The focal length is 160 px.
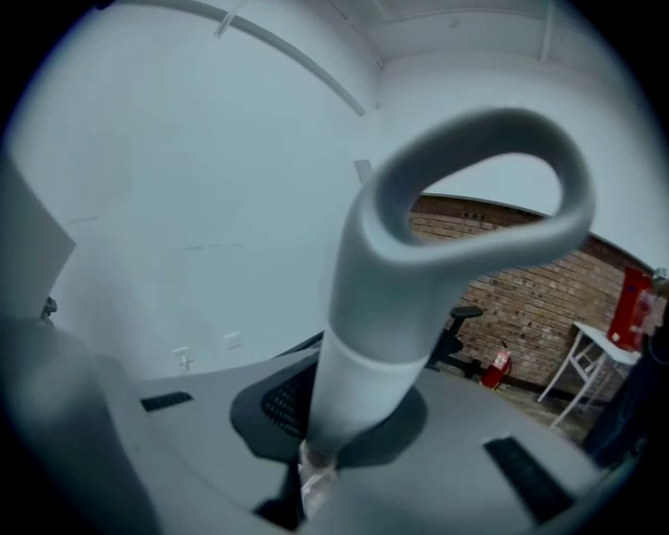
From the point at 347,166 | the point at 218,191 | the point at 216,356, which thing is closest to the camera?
the point at 218,191

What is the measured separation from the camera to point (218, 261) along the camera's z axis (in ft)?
2.072

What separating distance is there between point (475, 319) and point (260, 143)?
1881 mm

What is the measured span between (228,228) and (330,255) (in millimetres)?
776

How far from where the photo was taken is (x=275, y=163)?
2.314 feet

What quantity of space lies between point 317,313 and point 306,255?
0.542 metres

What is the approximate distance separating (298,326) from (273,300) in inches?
14.07

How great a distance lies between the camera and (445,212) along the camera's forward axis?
3.600ft

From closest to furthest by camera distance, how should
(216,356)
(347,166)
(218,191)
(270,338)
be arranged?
(218,191) < (216,356) < (270,338) < (347,166)

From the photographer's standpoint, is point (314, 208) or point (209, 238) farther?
point (314, 208)

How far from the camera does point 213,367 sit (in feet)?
2.217

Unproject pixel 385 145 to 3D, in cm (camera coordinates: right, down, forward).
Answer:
(43.8, -106.8, 113.9)

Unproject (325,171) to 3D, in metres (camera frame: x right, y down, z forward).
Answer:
(-0.062, -0.658, 0.978)

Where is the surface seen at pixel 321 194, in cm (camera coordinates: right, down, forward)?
(-9.0, -49.6, 100.7)

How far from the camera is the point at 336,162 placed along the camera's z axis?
1024 millimetres

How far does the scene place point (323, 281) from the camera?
126.6 centimetres

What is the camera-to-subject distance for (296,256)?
38.80 inches

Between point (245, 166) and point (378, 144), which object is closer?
point (245, 166)

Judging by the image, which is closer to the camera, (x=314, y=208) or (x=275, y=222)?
(x=275, y=222)

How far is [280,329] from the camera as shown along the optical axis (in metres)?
1.029

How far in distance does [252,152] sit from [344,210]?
31.31 inches

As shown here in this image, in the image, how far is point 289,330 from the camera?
1091mm

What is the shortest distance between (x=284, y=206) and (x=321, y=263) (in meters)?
0.514
